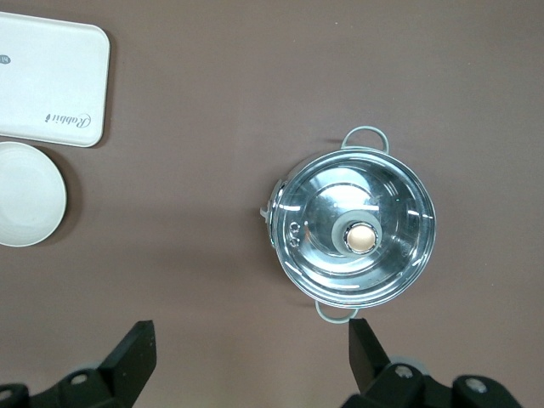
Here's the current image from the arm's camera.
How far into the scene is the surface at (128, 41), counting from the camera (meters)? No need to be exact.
0.60 meters
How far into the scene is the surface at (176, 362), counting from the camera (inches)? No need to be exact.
26 inches
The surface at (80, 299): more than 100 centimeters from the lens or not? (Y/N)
N
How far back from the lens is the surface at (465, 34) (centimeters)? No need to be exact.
58 centimeters
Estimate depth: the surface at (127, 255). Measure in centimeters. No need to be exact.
64 centimeters
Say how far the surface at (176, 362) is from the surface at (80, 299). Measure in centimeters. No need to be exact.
23 centimeters
